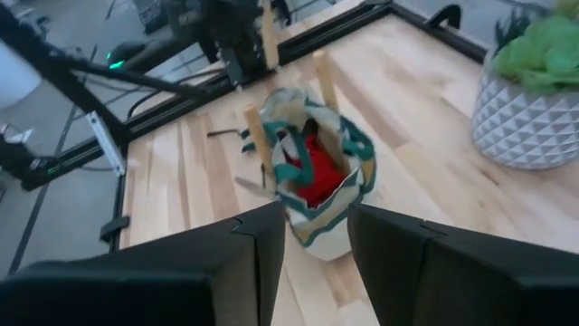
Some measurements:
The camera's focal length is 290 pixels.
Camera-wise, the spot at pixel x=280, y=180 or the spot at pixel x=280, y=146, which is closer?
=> spot at pixel x=280, y=180
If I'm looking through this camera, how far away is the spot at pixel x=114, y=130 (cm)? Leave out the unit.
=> 69.0
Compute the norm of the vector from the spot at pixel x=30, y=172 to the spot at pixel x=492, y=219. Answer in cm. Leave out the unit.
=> 93.3
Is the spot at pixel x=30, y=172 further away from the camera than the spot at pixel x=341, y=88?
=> Yep
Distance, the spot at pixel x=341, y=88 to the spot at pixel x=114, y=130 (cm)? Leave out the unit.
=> 53.2
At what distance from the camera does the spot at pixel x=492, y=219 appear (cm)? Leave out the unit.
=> 35.9
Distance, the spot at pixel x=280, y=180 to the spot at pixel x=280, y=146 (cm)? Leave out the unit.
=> 9.2
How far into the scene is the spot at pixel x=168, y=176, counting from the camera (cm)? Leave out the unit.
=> 59.7
